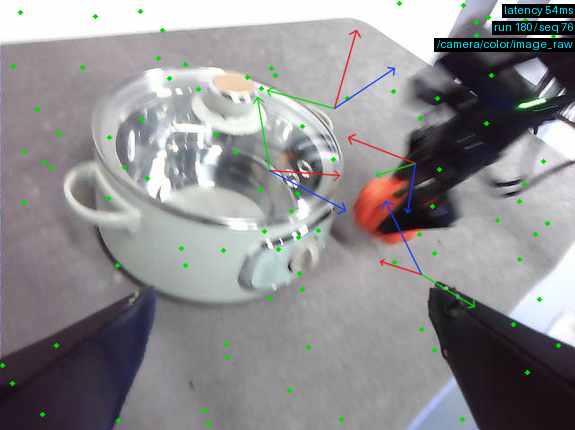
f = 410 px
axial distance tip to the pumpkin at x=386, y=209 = 320 millimetres
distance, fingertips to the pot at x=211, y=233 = 213 millimetres
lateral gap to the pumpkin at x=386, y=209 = Right 105 millimetres
